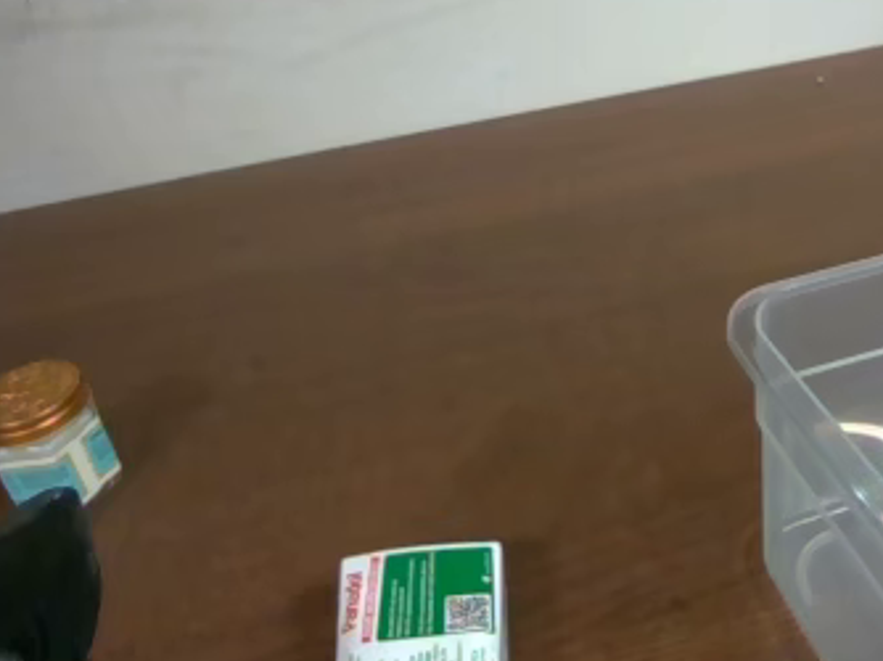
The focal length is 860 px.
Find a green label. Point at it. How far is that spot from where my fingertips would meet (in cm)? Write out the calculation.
Where the fingertips would meet: pixel (511, 531), depth ≈ 9.5 cm
Green label: pixel (437, 580), depth ≈ 26.0 cm
Forward = object depth - fingertip depth = 26.0 - 9.5 = 16.5 cm
Right of the fingertips ≈ -2.4 cm
Down from the fingertips ≈ 7.3 cm
Total distance = √(forward² + right² + down²) = √(16.5² + (-2.4)² + 7.3²) = 18.2 cm
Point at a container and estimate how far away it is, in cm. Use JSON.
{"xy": [35, 411], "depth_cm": 31.6}
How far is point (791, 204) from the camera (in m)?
0.493
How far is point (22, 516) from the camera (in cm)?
8.4
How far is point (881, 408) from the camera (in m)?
0.284
